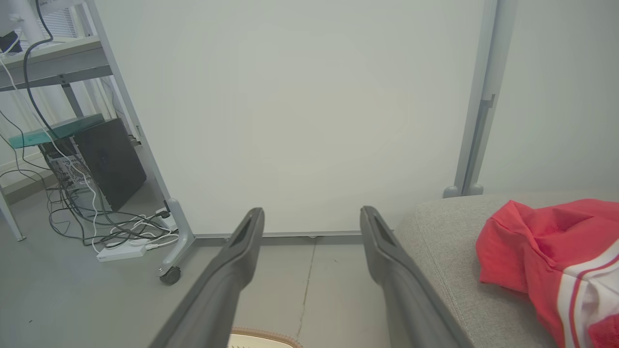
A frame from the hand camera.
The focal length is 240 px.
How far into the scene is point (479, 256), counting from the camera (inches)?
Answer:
Estimated at 11.2 in.
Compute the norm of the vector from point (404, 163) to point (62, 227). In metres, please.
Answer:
That's roughly 1.761 m.
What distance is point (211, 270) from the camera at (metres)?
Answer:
About 0.076 m from the camera.
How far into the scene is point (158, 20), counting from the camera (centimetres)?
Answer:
Roughly 59.3 cm from the viewpoint.
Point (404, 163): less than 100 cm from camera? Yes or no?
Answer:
Yes.
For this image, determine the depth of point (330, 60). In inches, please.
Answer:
The camera is 23.9 in from point (330, 60).
